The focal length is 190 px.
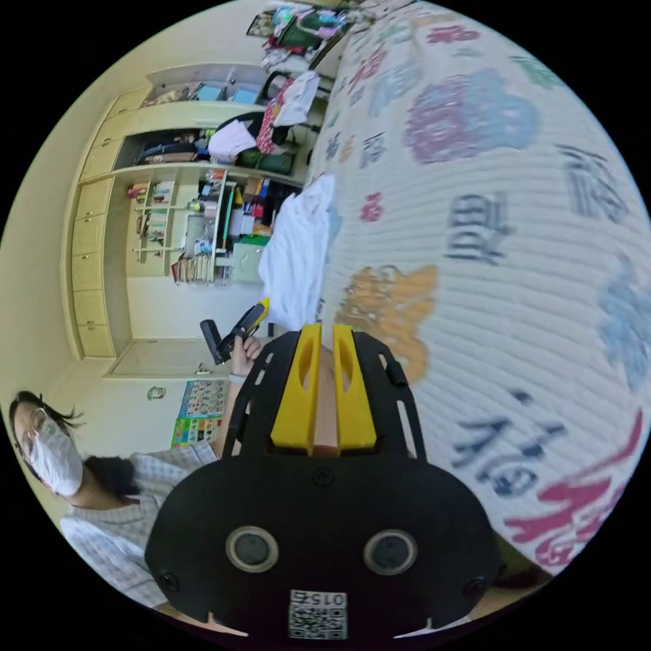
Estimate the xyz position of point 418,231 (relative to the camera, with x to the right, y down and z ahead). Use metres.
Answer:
(0.097, -0.103, 0.170)

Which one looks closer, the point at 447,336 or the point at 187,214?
the point at 447,336

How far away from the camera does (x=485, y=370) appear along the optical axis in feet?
0.38

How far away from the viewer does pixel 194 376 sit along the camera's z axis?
1.72 m

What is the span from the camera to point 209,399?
4.769 feet

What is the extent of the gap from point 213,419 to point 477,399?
64.44 inches

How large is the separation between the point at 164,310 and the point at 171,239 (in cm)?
97.2

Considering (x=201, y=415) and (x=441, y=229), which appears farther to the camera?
(x=201, y=415)

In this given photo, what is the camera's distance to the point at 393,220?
19.9 centimetres

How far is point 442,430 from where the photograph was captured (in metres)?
0.14

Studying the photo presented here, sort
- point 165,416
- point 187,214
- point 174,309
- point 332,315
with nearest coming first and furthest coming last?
point 332,315
point 165,416
point 187,214
point 174,309

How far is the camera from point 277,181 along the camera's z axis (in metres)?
1.57

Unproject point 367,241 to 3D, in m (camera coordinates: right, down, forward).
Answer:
(0.057, -0.124, 0.245)

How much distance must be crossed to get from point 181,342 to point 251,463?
303.7 centimetres

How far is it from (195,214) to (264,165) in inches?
37.99

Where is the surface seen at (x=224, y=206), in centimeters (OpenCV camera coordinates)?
(-105.4, -128.2, 157.6)

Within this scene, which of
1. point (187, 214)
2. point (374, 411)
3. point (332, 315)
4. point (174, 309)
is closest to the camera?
point (374, 411)

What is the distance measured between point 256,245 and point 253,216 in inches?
15.40

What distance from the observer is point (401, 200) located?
0.606 ft

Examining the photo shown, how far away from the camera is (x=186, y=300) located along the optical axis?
7.059ft

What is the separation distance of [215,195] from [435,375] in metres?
2.35

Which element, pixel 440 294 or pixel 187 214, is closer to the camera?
pixel 440 294

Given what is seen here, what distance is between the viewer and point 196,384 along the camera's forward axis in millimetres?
1587
